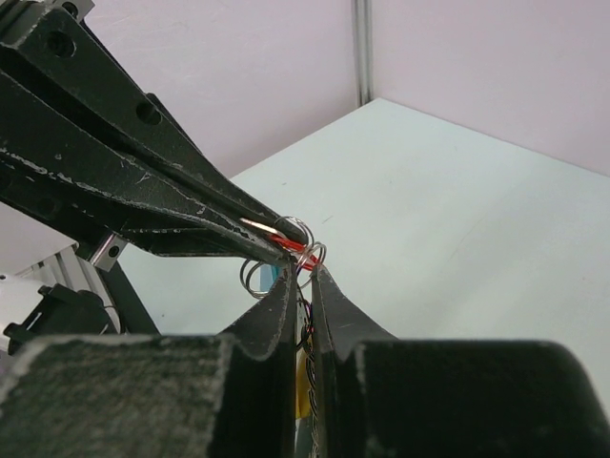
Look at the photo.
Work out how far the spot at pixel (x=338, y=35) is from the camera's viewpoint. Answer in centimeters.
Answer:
The depth is 82 centimeters.
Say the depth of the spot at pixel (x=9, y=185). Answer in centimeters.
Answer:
Around 13 centimeters.
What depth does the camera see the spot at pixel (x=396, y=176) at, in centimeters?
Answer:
I'd say 69 centimeters.
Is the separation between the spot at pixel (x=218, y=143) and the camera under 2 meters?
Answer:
Yes.
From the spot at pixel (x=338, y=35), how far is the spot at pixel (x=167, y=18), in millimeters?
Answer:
It comes to 378 millimeters.
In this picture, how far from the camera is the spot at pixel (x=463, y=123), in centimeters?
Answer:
78 centimeters from the camera.
